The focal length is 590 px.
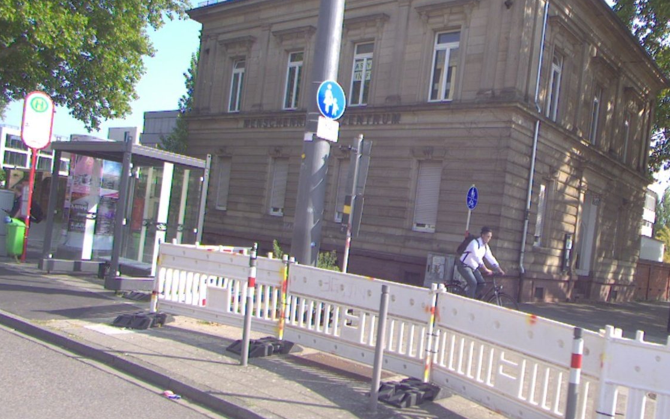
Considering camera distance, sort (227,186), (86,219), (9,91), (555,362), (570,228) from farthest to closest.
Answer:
(9,91)
(227,186)
(570,228)
(86,219)
(555,362)

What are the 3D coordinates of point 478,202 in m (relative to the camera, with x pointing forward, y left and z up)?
(16.38, -4.07, 0.21)

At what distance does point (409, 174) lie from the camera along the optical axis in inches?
720

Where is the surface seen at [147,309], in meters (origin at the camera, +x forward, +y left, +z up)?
(9.81, 2.88, -1.52)

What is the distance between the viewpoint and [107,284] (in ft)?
41.1

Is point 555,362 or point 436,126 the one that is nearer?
point 555,362

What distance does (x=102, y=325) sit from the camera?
328 inches

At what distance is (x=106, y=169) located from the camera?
1426 cm

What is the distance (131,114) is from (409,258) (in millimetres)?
21040

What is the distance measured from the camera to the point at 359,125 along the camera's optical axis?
792 inches

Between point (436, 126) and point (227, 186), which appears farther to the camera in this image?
point (227, 186)

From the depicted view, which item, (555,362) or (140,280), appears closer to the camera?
(555,362)

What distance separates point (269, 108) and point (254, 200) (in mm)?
3435

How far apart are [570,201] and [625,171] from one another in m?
5.36

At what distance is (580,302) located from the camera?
19850mm

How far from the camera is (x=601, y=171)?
20093 mm

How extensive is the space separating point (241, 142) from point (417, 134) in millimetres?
8745

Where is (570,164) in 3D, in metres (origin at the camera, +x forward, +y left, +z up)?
(18.85, -7.82, 1.47)

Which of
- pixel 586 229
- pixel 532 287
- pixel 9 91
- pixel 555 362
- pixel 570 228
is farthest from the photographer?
pixel 9 91

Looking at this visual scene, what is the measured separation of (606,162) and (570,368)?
62.5 ft

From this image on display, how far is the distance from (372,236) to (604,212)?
367 inches

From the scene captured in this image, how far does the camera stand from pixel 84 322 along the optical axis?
841cm

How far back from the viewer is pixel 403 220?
1827 cm
